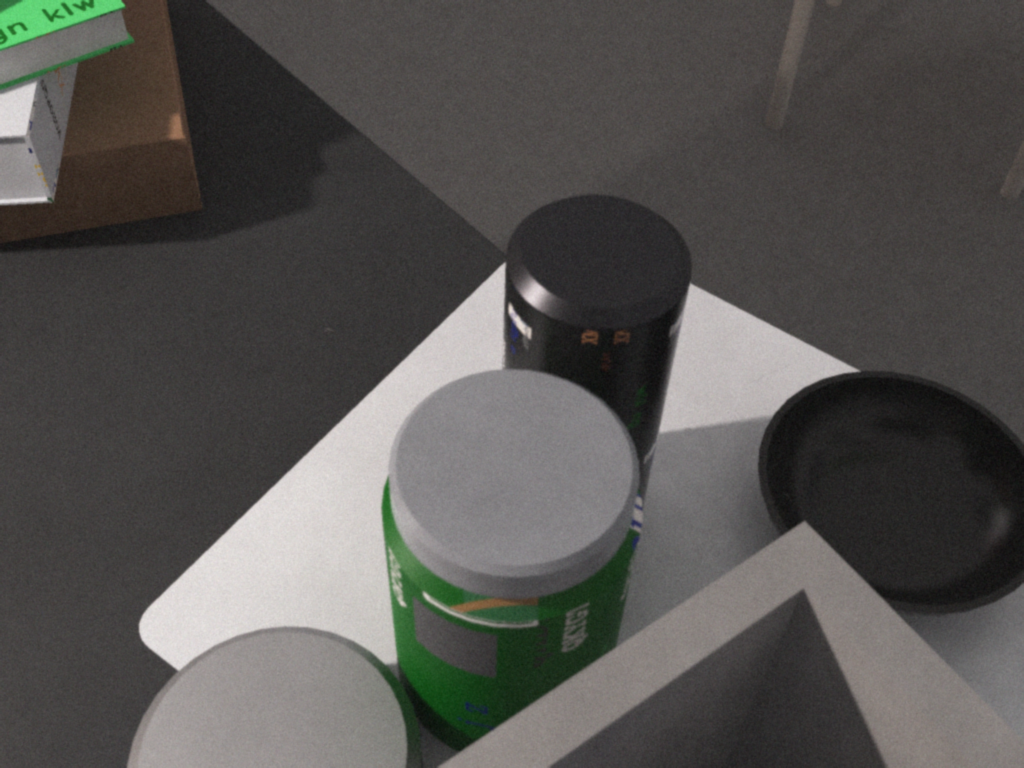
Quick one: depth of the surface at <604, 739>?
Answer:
Approx. 10.6 inches.
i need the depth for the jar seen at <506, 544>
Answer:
Approx. 11.5 inches.
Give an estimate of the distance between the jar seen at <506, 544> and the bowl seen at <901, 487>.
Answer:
Approx. 8.4 inches.
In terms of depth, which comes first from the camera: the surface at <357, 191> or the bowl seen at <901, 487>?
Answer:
The bowl seen at <901, 487>.
